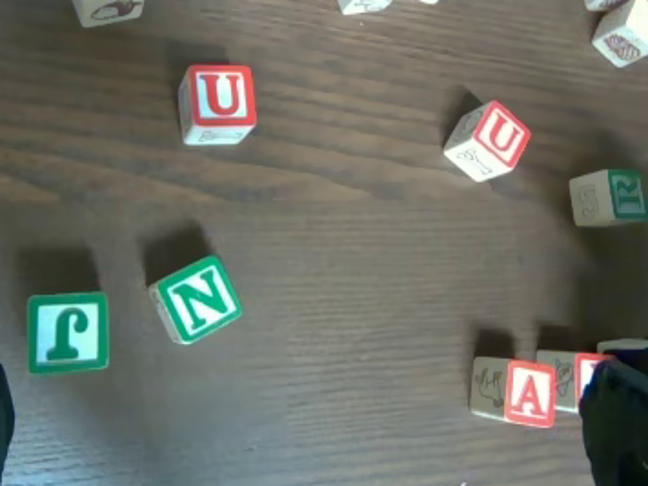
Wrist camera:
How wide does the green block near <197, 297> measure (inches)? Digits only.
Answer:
1.3
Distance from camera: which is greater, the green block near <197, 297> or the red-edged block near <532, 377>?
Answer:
red-edged block
